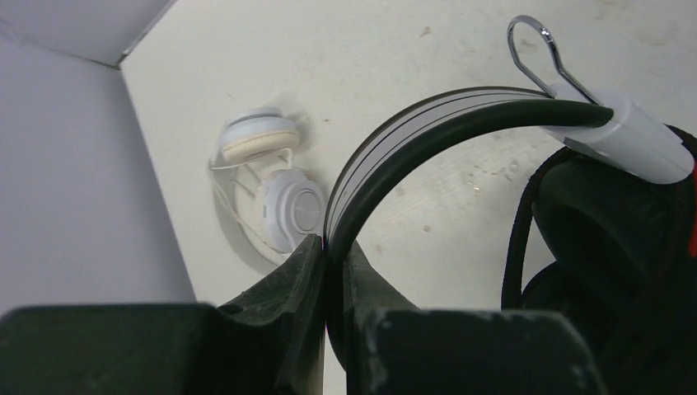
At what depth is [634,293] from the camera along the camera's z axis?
133 mm

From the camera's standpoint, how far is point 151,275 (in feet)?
1.72

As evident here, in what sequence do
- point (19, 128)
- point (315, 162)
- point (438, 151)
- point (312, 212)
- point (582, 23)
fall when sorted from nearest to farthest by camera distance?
1. point (438, 151)
2. point (582, 23)
3. point (312, 212)
4. point (315, 162)
5. point (19, 128)

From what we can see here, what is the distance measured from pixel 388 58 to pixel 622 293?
310mm

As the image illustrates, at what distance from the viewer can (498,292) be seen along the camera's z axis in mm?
331

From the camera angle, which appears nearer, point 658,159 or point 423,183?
point 658,159

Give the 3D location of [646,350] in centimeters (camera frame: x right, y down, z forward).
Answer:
(10.7, 5.5, 12.7)

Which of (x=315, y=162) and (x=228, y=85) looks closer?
(x=315, y=162)

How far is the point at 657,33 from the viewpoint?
275 millimetres

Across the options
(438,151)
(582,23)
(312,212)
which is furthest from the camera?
(312,212)

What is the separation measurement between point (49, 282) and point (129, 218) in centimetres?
13.8

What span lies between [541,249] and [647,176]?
215 mm

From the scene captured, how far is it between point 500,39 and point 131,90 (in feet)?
1.87

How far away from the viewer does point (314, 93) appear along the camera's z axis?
42.3cm

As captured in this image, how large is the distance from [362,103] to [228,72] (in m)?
0.21

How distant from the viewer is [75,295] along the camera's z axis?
0.44 meters

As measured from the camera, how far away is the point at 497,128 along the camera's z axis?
0.10 m

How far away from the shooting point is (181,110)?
534mm

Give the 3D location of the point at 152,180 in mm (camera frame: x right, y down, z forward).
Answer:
(-329, -29, 595)

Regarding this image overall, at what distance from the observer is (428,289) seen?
0.36 meters

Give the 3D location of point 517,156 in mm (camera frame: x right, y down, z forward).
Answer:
(153, -37, 322)

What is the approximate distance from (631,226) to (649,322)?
1.34 inches

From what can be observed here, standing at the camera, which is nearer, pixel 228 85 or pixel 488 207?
pixel 488 207
